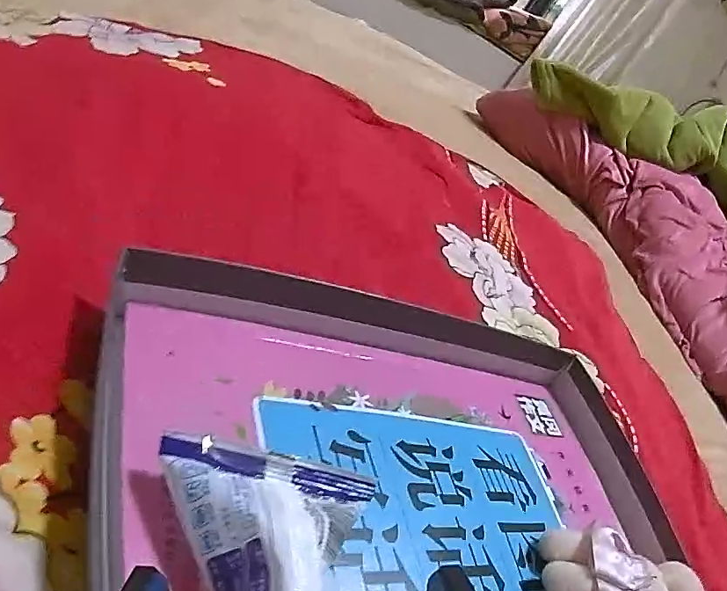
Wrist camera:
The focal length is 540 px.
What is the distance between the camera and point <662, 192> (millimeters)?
934mm or so.

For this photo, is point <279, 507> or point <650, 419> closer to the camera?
Pretty sure it's point <279, 507>.

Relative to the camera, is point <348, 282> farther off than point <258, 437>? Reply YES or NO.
YES.

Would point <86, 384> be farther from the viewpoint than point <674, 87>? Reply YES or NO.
NO.

